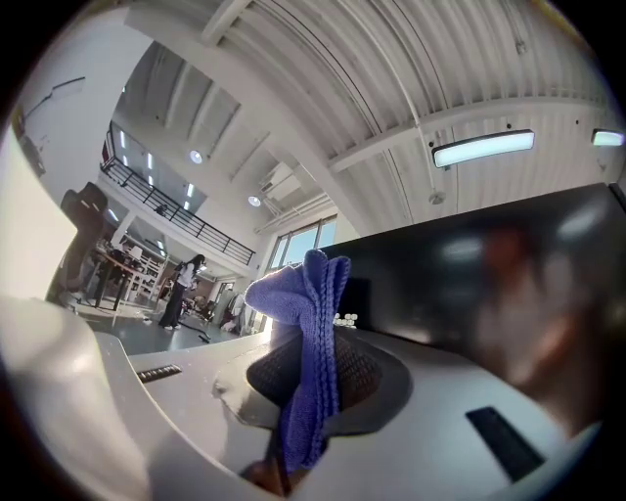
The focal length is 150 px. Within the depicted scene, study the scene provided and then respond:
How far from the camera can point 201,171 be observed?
187.47 inches

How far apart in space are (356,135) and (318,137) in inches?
16.48

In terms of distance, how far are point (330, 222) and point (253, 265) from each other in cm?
400.9

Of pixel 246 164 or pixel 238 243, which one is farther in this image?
pixel 238 243

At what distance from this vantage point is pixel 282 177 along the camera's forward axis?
4711 mm

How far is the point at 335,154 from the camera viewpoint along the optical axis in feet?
5.084

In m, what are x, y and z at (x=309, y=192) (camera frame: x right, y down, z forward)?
(-0.318, -2.311, 5.376)

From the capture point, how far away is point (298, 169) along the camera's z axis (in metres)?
4.616

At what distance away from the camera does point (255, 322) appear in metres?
4.874

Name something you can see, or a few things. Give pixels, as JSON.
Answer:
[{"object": "cloth", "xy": [310, 323]}, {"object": "glossy fridge wall", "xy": [489, 283]}]

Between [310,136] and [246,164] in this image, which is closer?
[310,136]

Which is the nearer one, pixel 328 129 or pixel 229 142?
pixel 328 129

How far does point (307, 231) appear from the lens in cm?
573.9

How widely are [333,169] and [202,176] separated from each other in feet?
20.886

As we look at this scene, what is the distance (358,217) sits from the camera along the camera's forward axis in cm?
205.7

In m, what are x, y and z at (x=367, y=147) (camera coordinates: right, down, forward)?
(0.488, -1.047, 1.240)

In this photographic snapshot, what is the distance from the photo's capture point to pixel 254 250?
689.0 centimetres

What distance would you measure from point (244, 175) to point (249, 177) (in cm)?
27.5
